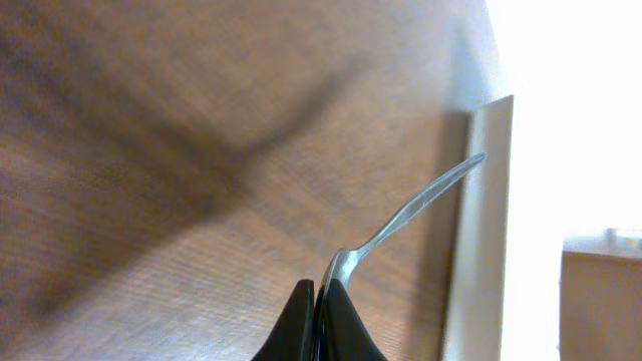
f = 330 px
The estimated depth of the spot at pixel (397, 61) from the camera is 21.4 cm.
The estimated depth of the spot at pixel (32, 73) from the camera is 7.5 cm.
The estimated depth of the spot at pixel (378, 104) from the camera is 19.4 cm.
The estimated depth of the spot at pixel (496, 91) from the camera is 42.9 cm.
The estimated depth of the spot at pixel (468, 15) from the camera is 34.1 cm.
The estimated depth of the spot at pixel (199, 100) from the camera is 10.6 cm.
